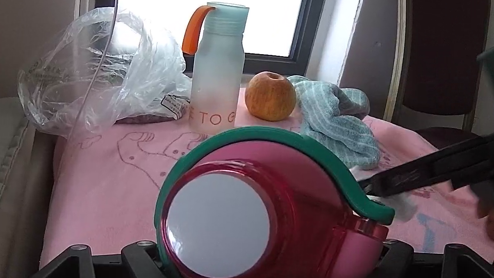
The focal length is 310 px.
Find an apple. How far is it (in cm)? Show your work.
Pixel: (270, 96)
Endpoints: (245, 88), (295, 105)
Size in the image = sqrt((295 - 245)^2 + (105 - 88)^2) = 53 px
True size ≈ 8.0 cm
Distance from the camera = focal length * true size / size in the image = 310 * 8.0 / 53 = 46.8 cm
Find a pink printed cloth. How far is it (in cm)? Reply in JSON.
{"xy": [111, 176], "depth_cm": 27.6}
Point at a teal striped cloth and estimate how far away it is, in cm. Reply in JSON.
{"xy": [334, 113], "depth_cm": 39.9}
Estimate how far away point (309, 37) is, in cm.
66.5
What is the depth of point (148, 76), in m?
0.33
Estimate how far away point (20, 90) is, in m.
0.28
